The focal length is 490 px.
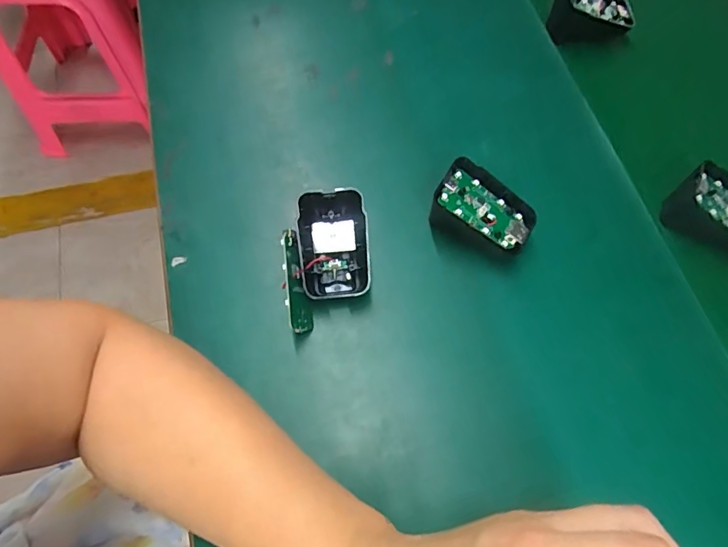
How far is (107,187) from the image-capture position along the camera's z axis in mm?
1222

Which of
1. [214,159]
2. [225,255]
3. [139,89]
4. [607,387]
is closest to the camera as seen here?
[607,387]

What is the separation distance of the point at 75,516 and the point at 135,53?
0.980 m

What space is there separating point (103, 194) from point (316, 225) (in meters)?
1.098

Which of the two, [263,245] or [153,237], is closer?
[263,245]

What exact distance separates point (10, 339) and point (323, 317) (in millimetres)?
167

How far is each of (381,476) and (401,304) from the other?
0.108 meters

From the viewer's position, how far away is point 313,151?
38.1cm

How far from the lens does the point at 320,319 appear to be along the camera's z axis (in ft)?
1.052

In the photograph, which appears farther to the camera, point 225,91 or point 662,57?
point 662,57

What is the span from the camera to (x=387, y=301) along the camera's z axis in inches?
12.97

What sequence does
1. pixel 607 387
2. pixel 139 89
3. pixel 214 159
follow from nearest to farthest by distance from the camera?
pixel 607 387
pixel 214 159
pixel 139 89

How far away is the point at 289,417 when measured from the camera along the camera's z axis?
0.975ft

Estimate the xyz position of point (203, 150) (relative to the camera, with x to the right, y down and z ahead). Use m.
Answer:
(-0.126, -0.097, 0.383)

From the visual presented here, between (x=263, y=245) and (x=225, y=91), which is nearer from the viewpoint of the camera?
(x=263, y=245)

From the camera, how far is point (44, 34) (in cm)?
131.1

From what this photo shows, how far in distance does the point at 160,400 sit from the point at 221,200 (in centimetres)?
17.6

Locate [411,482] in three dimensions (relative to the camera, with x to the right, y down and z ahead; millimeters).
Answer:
(27, 121, 281)

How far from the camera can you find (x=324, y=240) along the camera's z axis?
1.060 ft

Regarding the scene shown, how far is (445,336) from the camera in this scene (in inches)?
12.53

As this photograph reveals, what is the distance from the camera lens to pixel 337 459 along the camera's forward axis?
0.286 meters

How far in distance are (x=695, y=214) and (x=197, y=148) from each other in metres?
0.377

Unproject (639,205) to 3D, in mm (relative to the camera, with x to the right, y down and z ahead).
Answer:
(200, -49, 352)
